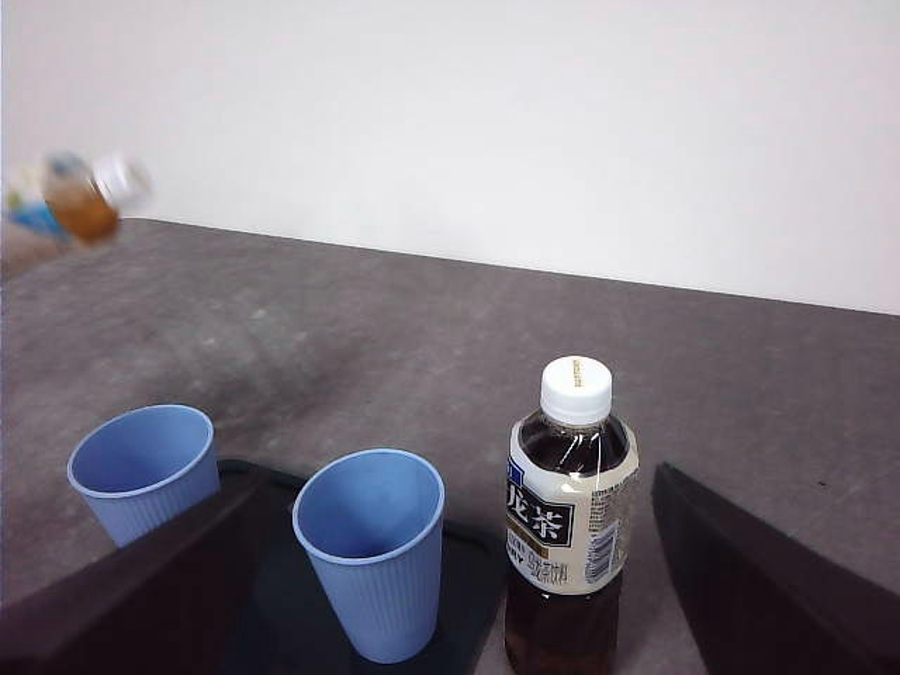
Input: Which way, left or right, would I slide the gripper in a photo edit to move it toward the bottle seen at 573,453? Return JSON.
Output: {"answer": "right"}
Input: From the camera's view, which side of the gripper is the bottle seen at 573,453 not on, left or right? Return JSON.
Output: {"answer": "left"}
